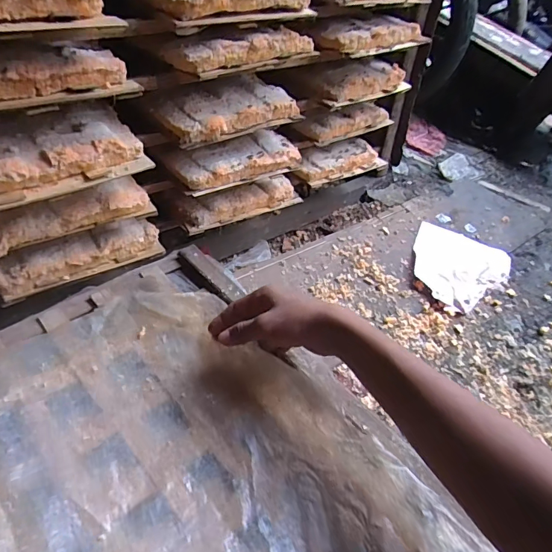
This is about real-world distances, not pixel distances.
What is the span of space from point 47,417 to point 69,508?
9.3 cm

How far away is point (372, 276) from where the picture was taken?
846 mm

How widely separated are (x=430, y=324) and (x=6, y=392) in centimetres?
66.8

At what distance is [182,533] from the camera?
0.358 metres

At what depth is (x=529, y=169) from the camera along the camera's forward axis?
55.35 inches

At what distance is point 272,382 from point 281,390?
1.4 centimetres

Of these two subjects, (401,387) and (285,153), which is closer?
(401,387)

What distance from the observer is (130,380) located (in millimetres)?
456

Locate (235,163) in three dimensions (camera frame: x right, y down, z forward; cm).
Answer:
(-6.2, -17.6, 65.7)

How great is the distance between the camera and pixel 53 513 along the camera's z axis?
349 millimetres

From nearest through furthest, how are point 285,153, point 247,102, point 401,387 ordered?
1. point 401,387
2. point 247,102
3. point 285,153

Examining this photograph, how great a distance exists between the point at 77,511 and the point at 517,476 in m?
0.340

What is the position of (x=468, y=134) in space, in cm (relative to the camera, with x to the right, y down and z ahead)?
(66.1, -48.5, 145.0)

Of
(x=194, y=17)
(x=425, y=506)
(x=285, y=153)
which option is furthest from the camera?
(x=285, y=153)

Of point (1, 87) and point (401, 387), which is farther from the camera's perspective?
point (1, 87)

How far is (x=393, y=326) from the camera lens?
2.516 feet

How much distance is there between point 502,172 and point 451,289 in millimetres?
677

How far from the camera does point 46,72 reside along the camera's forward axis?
0.433 m

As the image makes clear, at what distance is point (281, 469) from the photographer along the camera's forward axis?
40.5cm

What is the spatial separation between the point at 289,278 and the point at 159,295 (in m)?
0.342

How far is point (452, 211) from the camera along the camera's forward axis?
106.9cm

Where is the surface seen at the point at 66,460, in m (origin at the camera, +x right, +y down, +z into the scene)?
(-0.191, 0.168, 0.385)

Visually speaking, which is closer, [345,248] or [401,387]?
[401,387]
